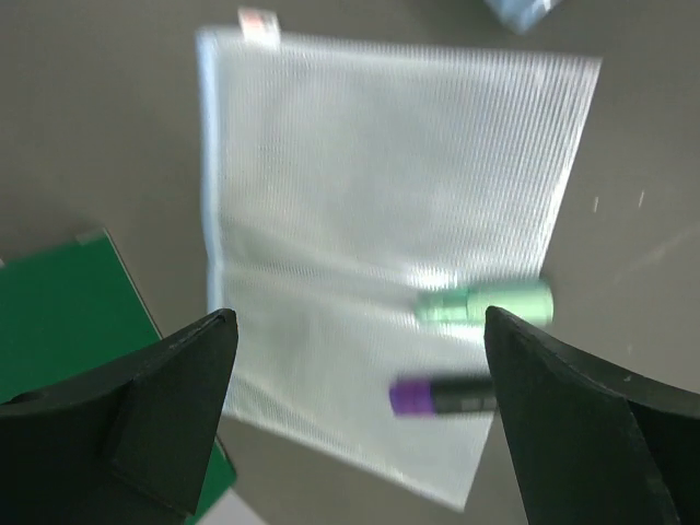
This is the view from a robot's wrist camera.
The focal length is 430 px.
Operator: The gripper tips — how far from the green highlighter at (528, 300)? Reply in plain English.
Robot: The green highlighter at (528, 300) is 0.145 meters away.
